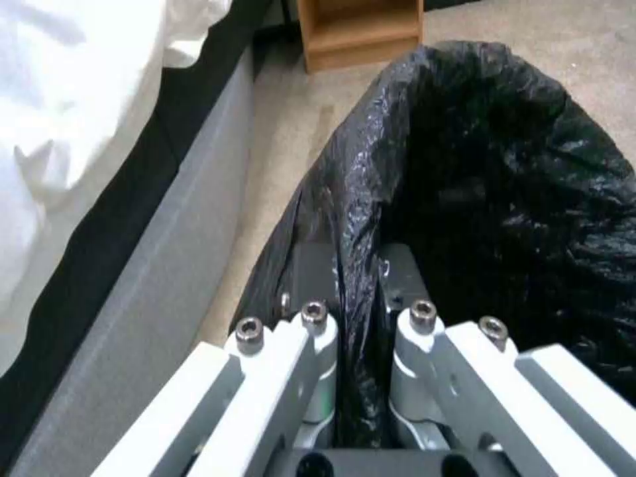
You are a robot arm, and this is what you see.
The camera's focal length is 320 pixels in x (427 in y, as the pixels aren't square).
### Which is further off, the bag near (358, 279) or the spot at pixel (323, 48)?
the spot at pixel (323, 48)

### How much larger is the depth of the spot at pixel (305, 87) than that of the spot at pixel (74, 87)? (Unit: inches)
31.5 in

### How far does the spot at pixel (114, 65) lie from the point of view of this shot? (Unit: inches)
14.0 in

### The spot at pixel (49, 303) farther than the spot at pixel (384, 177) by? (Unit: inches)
9.4 in

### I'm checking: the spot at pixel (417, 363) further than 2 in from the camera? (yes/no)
yes

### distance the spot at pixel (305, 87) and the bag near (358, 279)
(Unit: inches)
43.1 in

